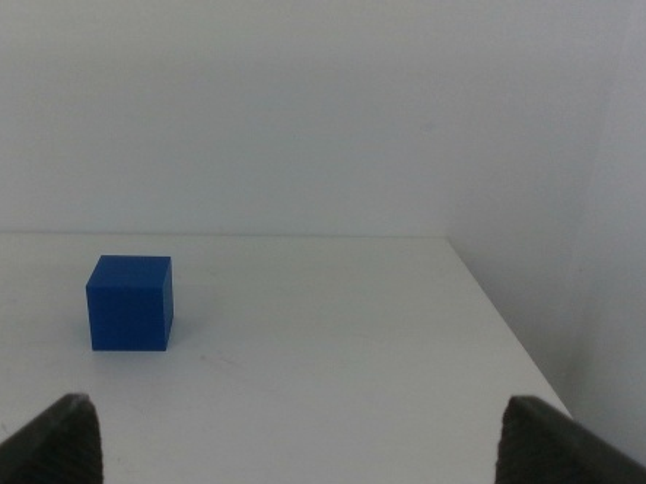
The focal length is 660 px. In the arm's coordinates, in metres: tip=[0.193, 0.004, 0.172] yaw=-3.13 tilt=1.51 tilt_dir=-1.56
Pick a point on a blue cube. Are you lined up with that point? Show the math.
Blue cube: pixel (130, 301)
Going straight down, the gripper lands: below the image
Gap right in the image ≈ -0.095 m
Gap up in the image ≈ 0.301 m
Image right, in the arm's axes = (cos(yaw), sin(yaw)) = (cos(-3.13), sin(-3.13)) = (-1.000, -0.012)
Image up, in the arm's axes = (-sin(yaw), cos(yaw)) = (0.012, -1.000)
Move = gap right × image right + gap up × image up = -0.095 × (-1.000, -0.012) + 0.301 × (0.012, -1.000) = (0.099, -0.300) m
Target = tip + move = (0.193, 0.004) + (0.099, -0.300) = (0.292, -0.296) m
Distance to move = √(0.099² + (-0.300)²) = 0.316 m
Lined up (within 0.02 m)? 0.316 ≥ 0.02, so no
